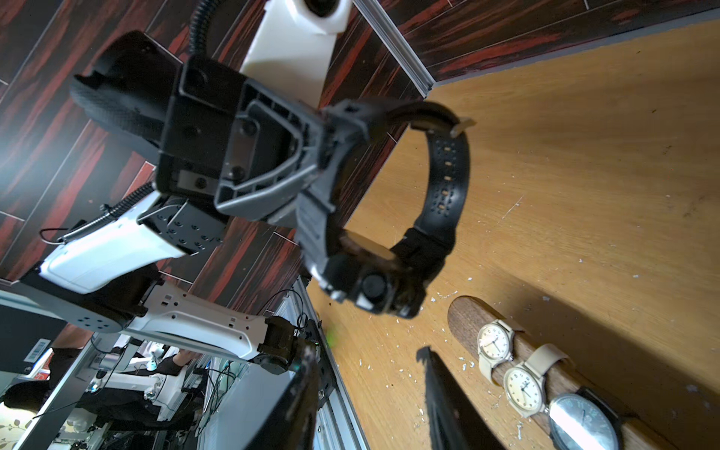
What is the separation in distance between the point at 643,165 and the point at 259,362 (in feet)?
2.058

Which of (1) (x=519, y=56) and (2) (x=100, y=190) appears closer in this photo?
(1) (x=519, y=56)

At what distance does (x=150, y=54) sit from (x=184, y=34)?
1.884 feet

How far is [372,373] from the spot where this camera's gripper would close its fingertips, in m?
0.400

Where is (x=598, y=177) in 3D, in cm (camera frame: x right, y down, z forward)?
(30.0, -5.4, 32.3)

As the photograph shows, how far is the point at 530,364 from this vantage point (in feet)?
0.687

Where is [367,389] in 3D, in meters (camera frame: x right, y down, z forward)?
(0.005, 0.269, 0.436)

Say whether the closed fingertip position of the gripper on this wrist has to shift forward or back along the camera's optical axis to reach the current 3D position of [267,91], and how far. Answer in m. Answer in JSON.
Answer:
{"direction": "forward", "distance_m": 0.018}

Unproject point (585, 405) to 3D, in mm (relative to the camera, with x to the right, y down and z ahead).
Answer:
(155, 120, 177)

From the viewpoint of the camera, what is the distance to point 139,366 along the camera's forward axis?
110.5 centimetres

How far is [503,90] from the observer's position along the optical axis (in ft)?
1.751

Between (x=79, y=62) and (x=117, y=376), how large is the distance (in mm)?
1152

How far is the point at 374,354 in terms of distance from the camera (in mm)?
458

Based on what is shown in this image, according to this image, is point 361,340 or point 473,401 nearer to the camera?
point 473,401

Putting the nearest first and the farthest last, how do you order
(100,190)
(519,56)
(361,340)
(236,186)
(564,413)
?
1. (236,186)
2. (564,413)
3. (361,340)
4. (519,56)
5. (100,190)

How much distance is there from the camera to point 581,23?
42.9cm

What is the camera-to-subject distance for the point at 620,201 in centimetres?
29.3

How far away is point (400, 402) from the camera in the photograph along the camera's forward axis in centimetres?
37.9

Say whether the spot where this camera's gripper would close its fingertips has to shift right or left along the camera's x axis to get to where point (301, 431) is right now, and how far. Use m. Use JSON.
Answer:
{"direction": "left", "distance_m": 0.019}

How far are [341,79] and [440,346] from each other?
2.244 feet

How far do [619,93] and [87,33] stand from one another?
0.946 meters

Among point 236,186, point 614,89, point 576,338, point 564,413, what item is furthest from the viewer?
point 614,89

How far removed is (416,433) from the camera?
342 millimetres

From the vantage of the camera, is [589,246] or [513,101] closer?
[589,246]

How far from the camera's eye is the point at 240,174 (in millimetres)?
123

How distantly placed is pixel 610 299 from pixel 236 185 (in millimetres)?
359

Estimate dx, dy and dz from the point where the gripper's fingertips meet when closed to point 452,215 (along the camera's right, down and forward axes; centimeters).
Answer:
(4.0, -5.4, 2.1)
